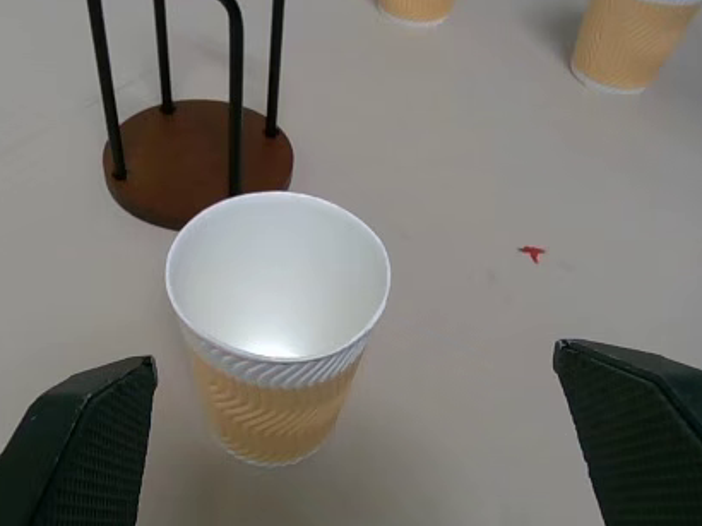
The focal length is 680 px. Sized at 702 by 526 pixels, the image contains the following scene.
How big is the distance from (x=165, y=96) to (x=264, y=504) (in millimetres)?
225

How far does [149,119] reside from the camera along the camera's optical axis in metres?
0.363

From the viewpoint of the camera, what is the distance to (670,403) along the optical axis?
0.079 m

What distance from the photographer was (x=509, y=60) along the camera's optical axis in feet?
1.528

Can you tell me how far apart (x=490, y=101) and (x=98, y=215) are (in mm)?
247

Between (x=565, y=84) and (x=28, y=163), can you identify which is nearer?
(x=28, y=163)

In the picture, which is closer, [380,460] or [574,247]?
[380,460]

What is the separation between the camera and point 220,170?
1.111 feet

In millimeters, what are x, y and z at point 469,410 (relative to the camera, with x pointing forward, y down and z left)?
(281, 61, -48)

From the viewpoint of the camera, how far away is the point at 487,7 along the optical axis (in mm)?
509

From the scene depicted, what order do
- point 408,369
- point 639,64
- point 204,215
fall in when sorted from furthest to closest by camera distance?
point 639,64 → point 408,369 → point 204,215

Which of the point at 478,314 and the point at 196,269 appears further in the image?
the point at 478,314

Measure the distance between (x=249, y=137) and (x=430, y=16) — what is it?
0.619 ft

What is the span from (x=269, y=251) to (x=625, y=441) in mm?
157

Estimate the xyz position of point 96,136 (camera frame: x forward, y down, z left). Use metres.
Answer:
(0.366, -0.071, 0.142)

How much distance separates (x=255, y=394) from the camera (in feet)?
0.664

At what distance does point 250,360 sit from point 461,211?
0.666ft

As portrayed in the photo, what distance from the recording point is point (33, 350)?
0.893 ft

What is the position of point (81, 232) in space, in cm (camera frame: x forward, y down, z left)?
(31.9, -1.5, 13.2)

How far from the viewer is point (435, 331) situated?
0.306 metres

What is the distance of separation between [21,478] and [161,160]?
29.4 centimetres

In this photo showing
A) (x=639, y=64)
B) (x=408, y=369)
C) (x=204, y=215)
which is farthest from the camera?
(x=639, y=64)

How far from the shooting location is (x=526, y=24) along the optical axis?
498 millimetres
